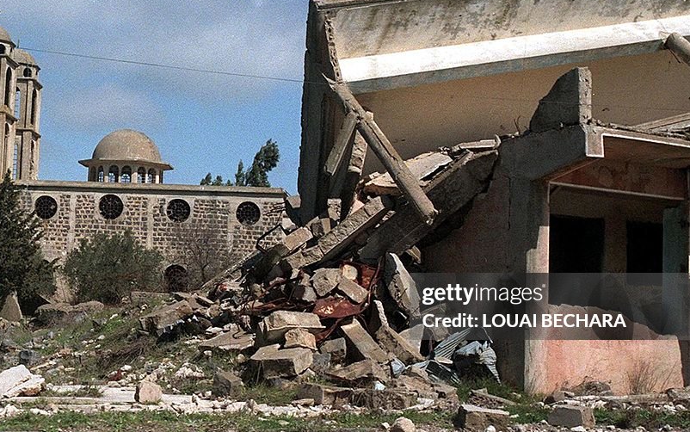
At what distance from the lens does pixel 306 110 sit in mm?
17812

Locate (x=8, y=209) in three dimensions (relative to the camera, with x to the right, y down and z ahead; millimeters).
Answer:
(-12438, -239, 33056)

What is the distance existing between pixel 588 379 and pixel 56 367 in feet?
24.8

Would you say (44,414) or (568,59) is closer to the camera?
(44,414)

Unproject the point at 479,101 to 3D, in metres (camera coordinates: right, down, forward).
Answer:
(2.33, -1.99, 15.67)

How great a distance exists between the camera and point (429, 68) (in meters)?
14.8

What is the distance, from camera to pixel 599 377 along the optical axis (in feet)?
37.1

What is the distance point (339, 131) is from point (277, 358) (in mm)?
6215

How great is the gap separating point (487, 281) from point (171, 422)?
204 inches

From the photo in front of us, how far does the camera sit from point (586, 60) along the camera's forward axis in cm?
1541

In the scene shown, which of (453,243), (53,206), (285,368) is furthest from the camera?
(53,206)

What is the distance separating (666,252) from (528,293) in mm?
2841

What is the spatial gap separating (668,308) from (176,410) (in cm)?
708

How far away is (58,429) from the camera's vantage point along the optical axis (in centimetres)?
758

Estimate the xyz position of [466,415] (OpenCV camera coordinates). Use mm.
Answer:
(1138, 1863, 8478)

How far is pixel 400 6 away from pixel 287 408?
7708 millimetres

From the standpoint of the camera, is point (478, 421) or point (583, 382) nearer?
point (478, 421)

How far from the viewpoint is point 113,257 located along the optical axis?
33.2m

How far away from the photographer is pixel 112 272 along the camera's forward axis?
1282 inches

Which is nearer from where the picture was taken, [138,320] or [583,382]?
[583,382]

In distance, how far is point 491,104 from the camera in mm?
15766

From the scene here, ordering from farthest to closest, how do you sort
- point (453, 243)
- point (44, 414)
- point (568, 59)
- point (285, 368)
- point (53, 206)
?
1. point (53, 206)
2. point (568, 59)
3. point (453, 243)
4. point (285, 368)
5. point (44, 414)

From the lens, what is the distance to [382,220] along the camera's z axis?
1340cm
